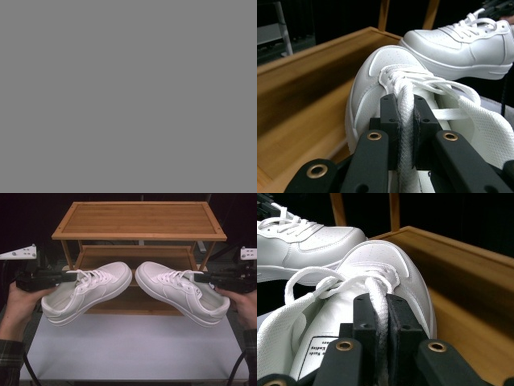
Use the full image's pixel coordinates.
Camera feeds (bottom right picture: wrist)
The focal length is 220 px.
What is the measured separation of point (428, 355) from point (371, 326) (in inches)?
0.91

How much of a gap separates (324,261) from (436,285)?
0.17 meters

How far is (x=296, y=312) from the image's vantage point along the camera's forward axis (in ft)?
0.42

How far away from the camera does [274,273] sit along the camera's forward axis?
342 mm

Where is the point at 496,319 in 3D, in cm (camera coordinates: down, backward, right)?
(3.4, -25.9, 12.2)

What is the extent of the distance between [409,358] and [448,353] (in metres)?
0.02

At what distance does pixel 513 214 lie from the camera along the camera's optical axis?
4.668 ft

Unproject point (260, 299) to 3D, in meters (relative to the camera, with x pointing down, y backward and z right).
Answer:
(0.056, -1.159, -0.716)

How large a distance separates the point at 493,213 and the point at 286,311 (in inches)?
65.15

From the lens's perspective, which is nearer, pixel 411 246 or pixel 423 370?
pixel 423 370

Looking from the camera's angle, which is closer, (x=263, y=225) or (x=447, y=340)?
(x=447, y=340)

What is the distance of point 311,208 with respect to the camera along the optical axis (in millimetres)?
1063

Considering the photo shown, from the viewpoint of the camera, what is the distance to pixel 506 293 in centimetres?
29.5

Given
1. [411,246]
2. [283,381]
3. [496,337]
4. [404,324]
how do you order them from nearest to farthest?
[283,381] < [404,324] < [496,337] < [411,246]

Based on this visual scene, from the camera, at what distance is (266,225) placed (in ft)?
1.05

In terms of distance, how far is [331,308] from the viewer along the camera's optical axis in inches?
6.17

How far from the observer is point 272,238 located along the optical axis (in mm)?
310
